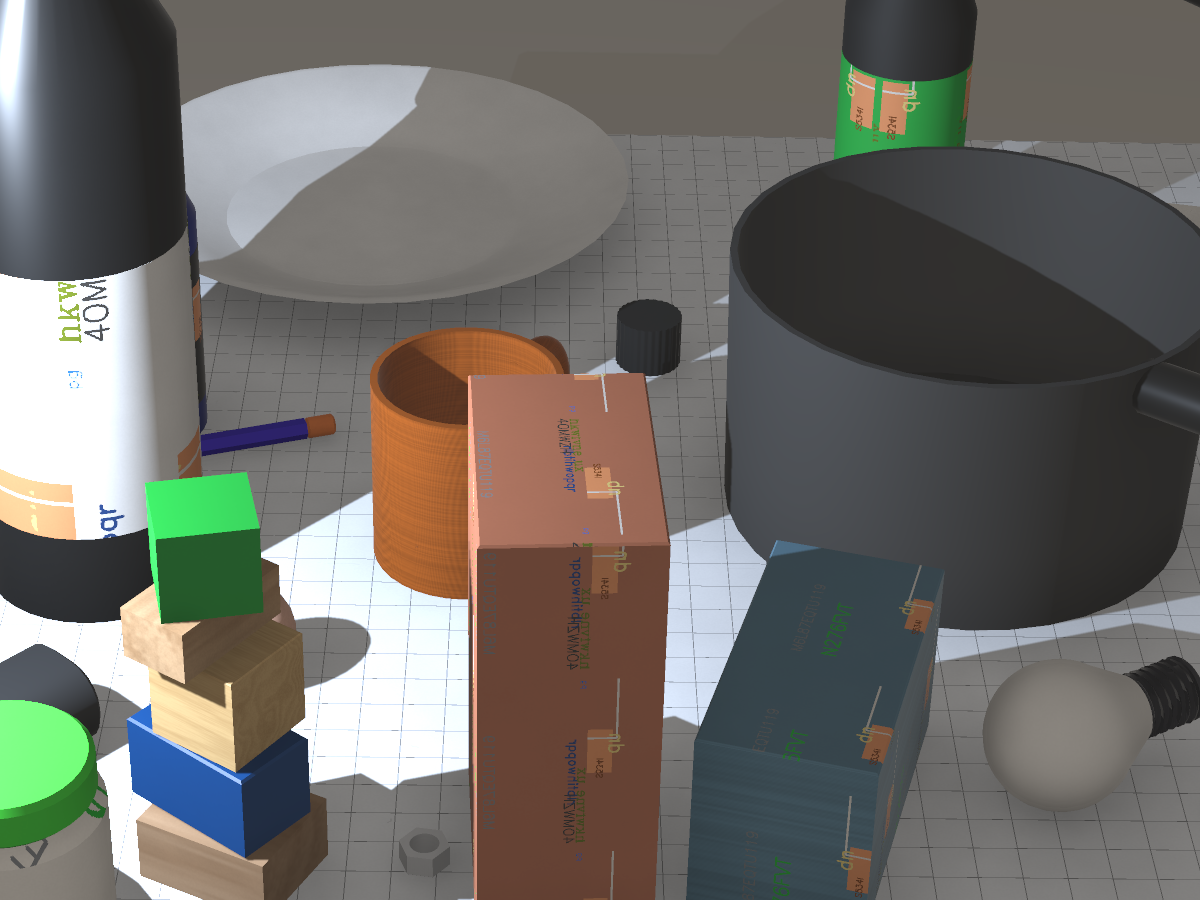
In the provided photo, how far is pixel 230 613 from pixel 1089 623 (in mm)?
380

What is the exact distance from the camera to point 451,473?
3.811 ft

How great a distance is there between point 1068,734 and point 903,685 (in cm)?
6.9

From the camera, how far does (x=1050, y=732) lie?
3.470 ft

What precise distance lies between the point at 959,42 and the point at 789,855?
0.464 meters

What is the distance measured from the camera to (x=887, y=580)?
108.5 cm

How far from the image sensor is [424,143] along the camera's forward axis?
1.517m

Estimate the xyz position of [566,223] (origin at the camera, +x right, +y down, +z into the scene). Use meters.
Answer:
(-0.016, -0.109, 1.432)

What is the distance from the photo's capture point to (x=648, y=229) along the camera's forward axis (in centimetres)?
145.8

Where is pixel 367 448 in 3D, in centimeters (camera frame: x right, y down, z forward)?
(-10.0, -0.1, 128.6)

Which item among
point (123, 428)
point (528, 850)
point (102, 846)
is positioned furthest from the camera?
point (123, 428)

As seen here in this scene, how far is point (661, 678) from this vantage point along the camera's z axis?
0.958 m

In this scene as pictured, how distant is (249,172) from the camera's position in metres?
1.487

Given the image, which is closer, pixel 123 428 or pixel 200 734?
pixel 200 734

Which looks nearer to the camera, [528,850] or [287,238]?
[528,850]

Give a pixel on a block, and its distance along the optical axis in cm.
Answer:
(220, 790), 101.1 cm

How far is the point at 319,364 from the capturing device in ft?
4.409

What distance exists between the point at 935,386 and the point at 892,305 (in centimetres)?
20.3
